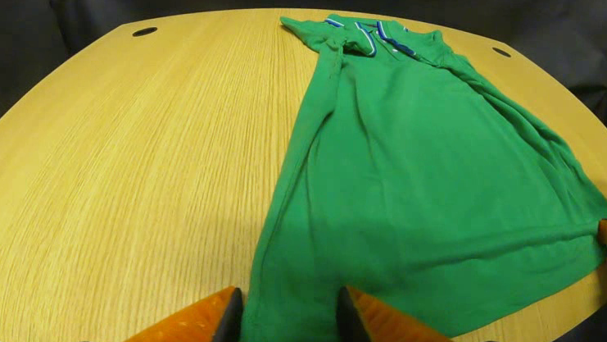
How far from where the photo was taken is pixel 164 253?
0.13 m

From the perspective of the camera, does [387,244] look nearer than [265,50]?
Yes

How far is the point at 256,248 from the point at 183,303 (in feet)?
0.18

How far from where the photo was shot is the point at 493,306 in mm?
110

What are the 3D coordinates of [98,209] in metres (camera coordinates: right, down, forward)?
(-0.144, 0.030, 0.142)

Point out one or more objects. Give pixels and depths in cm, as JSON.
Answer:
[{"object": "table", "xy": [105, 189], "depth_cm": 15.4}, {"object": "green shirt", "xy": [415, 206], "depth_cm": 15.9}]

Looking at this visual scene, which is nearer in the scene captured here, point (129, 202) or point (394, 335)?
point (394, 335)

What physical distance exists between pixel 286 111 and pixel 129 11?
657 mm

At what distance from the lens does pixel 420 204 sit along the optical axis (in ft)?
0.53

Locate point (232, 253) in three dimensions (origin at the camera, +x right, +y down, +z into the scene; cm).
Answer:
(-3.9, 5.2, 13.4)

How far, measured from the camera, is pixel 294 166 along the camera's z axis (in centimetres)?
17.4

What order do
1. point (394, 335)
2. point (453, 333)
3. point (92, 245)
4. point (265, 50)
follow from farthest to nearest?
point (265, 50)
point (92, 245)
point (453, 333)
point (394, 335)

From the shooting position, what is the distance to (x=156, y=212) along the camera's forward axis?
0.15 meters

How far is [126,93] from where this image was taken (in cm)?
24.2

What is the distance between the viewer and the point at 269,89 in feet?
0.79

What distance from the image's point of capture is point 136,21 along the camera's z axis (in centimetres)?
48.1

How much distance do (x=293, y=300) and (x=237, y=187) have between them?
0.280ft

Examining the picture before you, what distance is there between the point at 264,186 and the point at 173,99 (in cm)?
15.3
